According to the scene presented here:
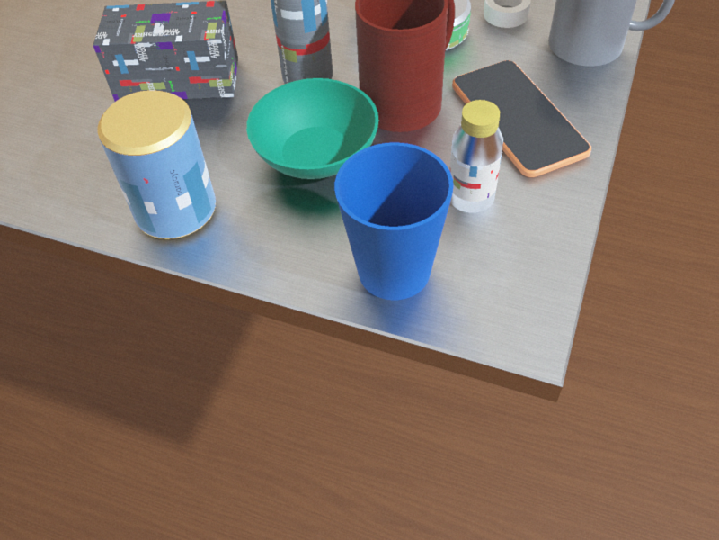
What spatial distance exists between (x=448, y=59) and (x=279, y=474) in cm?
72.6

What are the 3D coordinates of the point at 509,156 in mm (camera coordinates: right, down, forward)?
(140, -106, 699)

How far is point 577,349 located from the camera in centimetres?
132.3

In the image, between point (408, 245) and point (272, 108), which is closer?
point (408, 245)

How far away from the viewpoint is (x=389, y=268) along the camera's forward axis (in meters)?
0.568

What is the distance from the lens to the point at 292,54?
2.393 ft

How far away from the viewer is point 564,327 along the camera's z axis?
1.937 feet

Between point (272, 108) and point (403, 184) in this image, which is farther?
point (272, 108)

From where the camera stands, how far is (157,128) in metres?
0.585

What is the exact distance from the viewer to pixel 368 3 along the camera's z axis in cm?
69.0

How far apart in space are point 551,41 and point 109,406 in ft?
3.080

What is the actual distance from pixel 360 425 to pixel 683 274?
675 mm

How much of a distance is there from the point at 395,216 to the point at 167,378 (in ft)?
2.705

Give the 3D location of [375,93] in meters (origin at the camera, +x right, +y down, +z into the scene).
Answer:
(0.015, -0.165, 0.702)

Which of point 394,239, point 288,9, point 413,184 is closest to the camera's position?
point 394,239

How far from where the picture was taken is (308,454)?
1226 mm

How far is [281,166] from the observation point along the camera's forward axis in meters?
0.653
